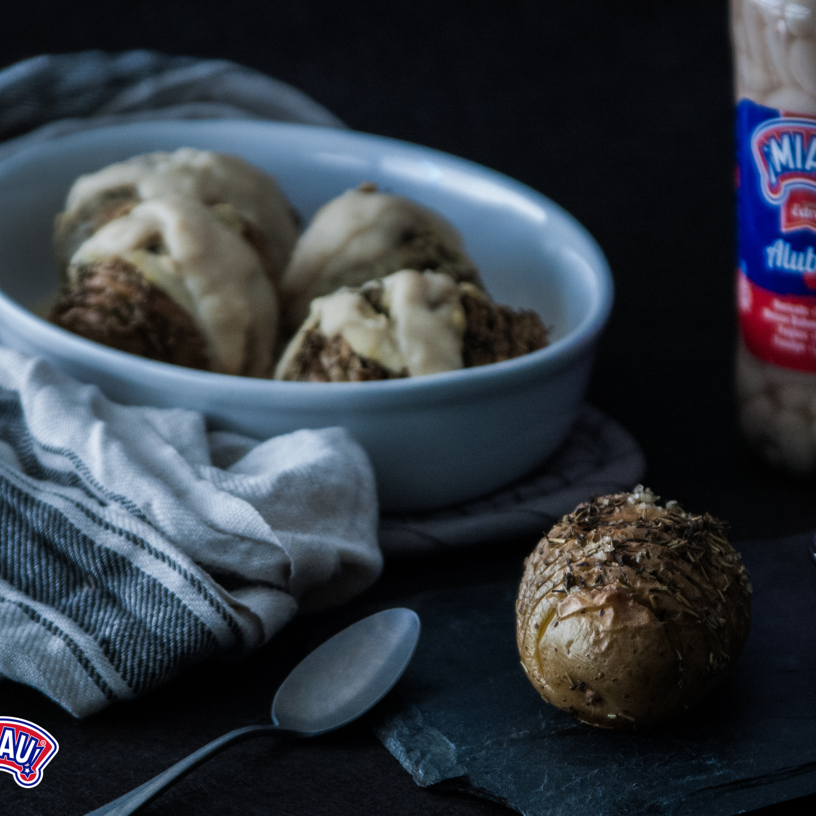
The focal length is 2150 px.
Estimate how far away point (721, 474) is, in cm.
73.8
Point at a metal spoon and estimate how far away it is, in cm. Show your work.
Pixel: (312, 695)
Opposite edges: (86, 815), (417, 628)
Size in pixels = √((417 − 86)² + (815 − 628)²) = 380 px
True size ≈ 10.6 cm
Depth = focal length × true size / size in pixels = 2150 × 10.6 / 380 = 60.0 cm
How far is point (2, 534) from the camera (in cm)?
63.0
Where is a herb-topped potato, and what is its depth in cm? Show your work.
Pixel: (631, 611)
Opposite edges: (543, 697), (722, 523)
Size in pixels = √((722 − 543)² + (697 − 523)²) = 250 px
True size ≈ 6.6 cm
Depth = focal length × true size / size in pixels = 2150 × 6.6 / 250 = 56.8 cm
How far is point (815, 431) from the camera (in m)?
0.709
